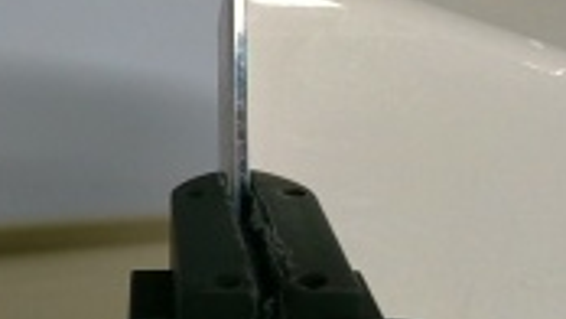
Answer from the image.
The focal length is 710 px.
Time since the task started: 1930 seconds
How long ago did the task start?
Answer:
1930 seconds ago
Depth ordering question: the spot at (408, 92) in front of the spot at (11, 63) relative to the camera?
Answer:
yes
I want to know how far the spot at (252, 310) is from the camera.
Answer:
7.6cm
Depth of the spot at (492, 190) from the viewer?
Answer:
16.7cm
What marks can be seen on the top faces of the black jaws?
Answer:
Small round holes
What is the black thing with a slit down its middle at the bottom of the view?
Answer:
It looks like your gripper, with its two jaws close together.
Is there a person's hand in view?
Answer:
No
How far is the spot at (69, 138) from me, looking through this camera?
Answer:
25.5cm
